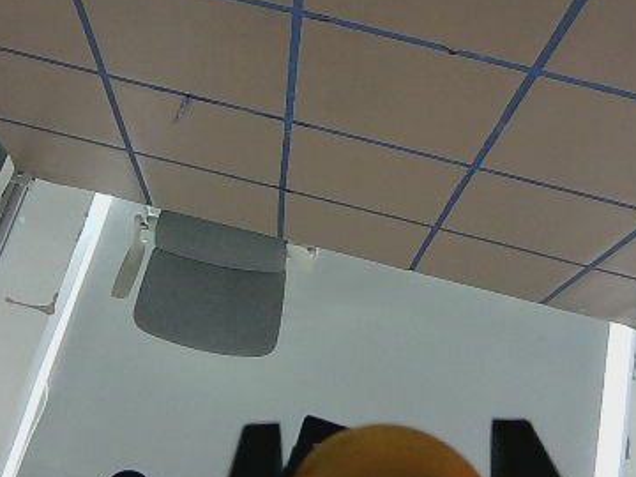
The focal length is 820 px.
Figure out whether the surface at x=265, y=181 or the surface at x=32, y=73 is nearer the camera.
=> The surface at x=32, y=73 is closer to the camera.
I'd like the distance from the camera to the surface at x=184, y=387. Roughly is fine.
=> The camera is 8ft from the surface at x=184, y=387.
From the camera, how far is the surface at x=191, y=341? Roughly is fine.
=> 8ft or so.
What's the camera's distance to the surface at x=7, y=4? Roughly is fine.
=> I'd estimate 3ft.
How far off is the surface at x=541, y=387 from the surface at x=32, y=73? Roughly is fine.
=> Best guess: 6ft.
What is the distance between the camera and the surface at x=541, y=387? Roughly is fine.
=> I'd estimate 8ft.
